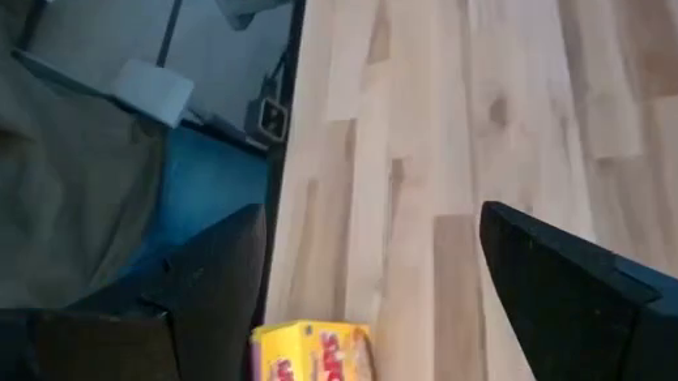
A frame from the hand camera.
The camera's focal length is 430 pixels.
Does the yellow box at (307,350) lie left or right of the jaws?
left
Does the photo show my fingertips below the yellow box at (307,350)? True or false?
false
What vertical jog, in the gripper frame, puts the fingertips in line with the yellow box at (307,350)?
0.185 meters down
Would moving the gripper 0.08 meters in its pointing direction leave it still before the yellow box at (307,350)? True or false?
true
